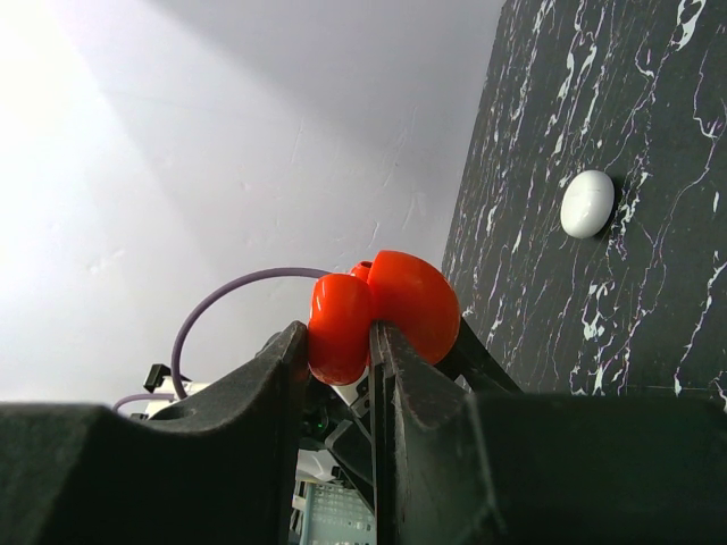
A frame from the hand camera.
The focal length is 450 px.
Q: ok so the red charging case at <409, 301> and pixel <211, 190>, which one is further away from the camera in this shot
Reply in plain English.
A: Pixel <211, 190> is further.
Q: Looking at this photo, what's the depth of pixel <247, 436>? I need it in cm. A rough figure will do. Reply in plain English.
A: Close to 6 centimetres.
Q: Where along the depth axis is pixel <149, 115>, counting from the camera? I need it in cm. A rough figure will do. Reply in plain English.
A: Estimated at 86 centimetres.
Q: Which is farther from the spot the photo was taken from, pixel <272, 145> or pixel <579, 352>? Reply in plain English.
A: I'd go with pixel <272, 145>.
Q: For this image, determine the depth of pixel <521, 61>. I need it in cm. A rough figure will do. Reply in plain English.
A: The camera is 60 centimetres from pixel <521, 61>.
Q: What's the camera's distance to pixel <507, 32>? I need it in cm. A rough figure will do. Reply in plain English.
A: 71 centimetres or so.
